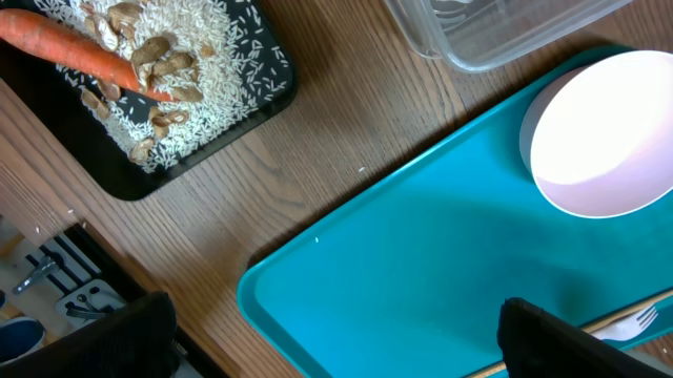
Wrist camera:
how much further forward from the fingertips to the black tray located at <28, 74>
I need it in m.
0.215 m.
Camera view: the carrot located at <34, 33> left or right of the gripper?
Left.
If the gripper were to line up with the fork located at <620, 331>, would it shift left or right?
Right.
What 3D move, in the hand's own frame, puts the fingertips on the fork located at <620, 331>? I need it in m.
Right: 0.294 m, then down: 0.213 m, then forward: 0.180 m.
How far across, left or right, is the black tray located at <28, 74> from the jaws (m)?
Left: 0.249 m.
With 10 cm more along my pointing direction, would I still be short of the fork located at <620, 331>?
Yep.
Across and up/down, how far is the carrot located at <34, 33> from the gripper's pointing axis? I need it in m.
Left: 0.219 m, then up: 0.067 m.
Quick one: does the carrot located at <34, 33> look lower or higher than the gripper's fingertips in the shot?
Higher.
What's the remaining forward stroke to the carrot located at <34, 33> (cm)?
19.8 cm.
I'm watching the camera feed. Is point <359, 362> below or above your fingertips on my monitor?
Below.
